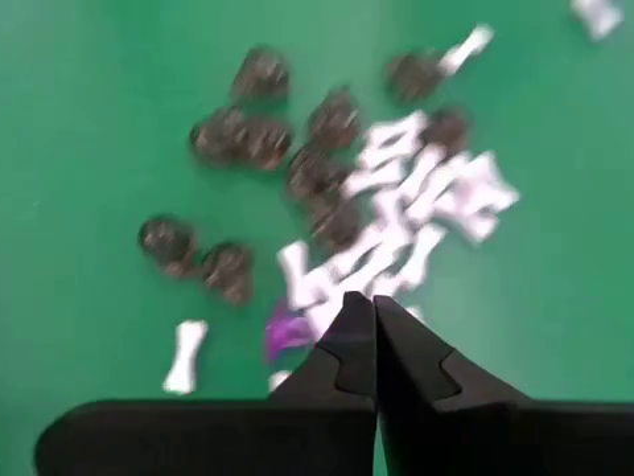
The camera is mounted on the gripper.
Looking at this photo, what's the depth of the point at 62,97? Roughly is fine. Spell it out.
seven inches
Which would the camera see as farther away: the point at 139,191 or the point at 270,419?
the point at 139,191
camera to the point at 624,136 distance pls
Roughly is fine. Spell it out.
seven inches
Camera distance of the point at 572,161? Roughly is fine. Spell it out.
seven inches
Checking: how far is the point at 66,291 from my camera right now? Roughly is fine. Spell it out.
six inches
